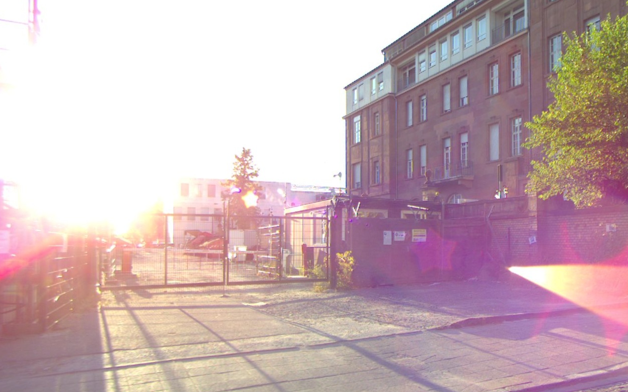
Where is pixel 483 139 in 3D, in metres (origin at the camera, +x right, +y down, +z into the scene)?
(12.16, -3.94, 34.25)

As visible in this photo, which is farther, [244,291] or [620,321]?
[244,291]

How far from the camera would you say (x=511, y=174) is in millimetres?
28451

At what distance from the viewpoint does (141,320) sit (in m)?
9.69

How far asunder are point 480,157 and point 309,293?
2442 centimetres

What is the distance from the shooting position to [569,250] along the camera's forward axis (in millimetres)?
14225

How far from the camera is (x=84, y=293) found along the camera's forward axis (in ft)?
38.3

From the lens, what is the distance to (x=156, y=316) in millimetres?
9982

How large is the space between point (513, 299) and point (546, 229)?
15.2 ft

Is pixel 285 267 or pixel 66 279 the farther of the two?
pixel 285 267

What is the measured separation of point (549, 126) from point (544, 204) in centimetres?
262

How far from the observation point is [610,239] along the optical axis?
39.2 ft

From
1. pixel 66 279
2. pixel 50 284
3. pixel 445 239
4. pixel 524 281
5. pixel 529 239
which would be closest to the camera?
pixel 50 284

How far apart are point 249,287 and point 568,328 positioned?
1048 cm

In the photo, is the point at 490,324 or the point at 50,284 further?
the point at 50,284

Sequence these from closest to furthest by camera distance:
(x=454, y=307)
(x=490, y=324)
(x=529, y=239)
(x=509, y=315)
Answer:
(x=490, y=324) → (x=509, y=315) → (x=454, y=307) → (x=529, y=239)

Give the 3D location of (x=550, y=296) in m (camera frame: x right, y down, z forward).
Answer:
(6.21, 2.51, 12.09)

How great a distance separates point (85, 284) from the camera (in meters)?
12.3

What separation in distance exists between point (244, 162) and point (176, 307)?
185 ft

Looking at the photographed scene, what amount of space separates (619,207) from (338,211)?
904 centimetres

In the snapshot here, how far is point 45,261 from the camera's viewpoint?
815 centimetres

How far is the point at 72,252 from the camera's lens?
1070cm

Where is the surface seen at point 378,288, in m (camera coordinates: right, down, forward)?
(2.00, 2.75, 15.01)
